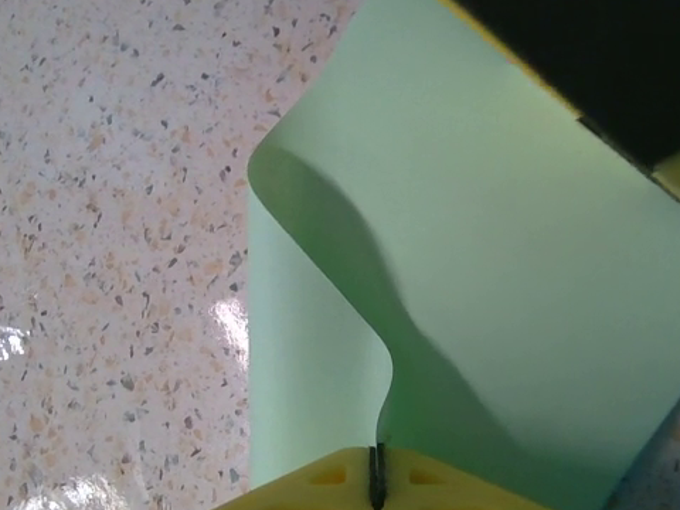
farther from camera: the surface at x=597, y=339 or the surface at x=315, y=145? the surface at x=315, y=145
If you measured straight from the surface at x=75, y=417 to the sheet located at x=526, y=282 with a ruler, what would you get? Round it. 12cm
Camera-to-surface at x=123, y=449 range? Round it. 13cm
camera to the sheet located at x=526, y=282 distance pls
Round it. 10cm
